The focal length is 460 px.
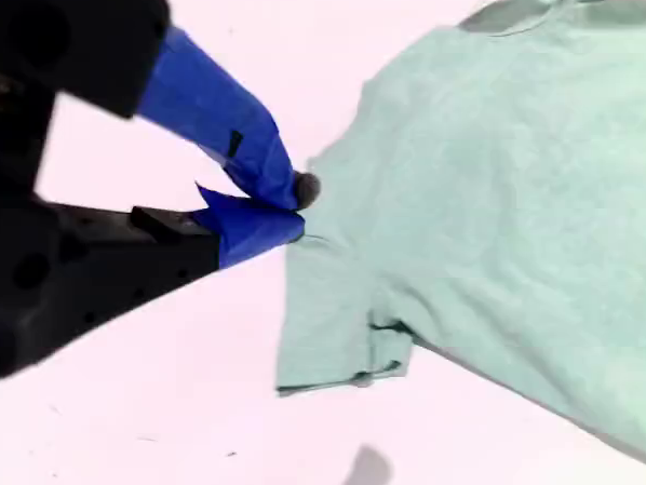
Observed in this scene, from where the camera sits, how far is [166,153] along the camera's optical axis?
368 mm

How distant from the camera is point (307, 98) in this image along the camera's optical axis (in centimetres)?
31.4

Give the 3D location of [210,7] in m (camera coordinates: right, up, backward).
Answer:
(-0.108, 0.251, -0.457)

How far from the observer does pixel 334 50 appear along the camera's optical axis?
0.326 m

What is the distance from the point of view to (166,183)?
34.9cm

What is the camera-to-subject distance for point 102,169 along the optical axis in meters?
0.403

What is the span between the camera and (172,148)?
36.7cm

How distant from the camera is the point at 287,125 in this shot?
1.022 feet

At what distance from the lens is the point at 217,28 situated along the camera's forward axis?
427 mm

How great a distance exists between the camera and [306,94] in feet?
1.040

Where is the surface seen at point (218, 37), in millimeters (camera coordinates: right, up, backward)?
(-92, 201, -419)

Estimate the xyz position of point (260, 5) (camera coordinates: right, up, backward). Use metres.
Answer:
(-0.053, 0.227, -0.408)
